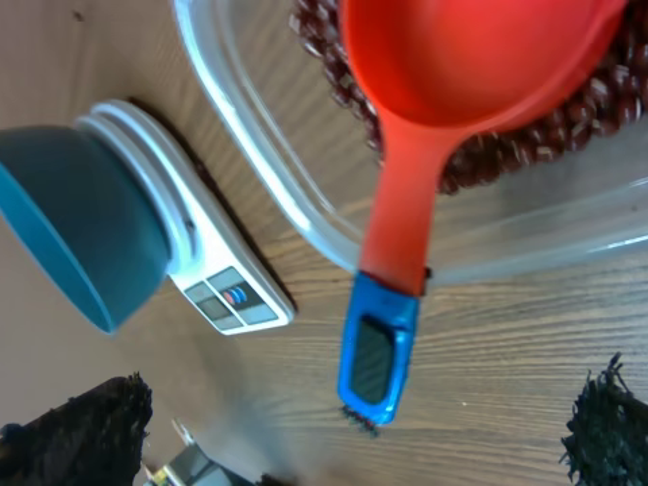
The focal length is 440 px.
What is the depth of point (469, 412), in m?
0.269
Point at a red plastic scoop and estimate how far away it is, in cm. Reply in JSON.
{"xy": [467, 65], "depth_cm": 11.0}
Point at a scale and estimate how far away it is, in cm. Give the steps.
Pixel: (224, 281)
Endpoints: (99, 104), (259, 330)
Size in the image = √((259 - 99)² + (330 - 104)²) = 277 px
Real size ≈ 21.3 cm
Depth = focal length · real size / size in the image = 440 · 21.3 / 277 = 33.8 cm
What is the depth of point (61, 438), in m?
0.068
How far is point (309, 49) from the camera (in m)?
0.147
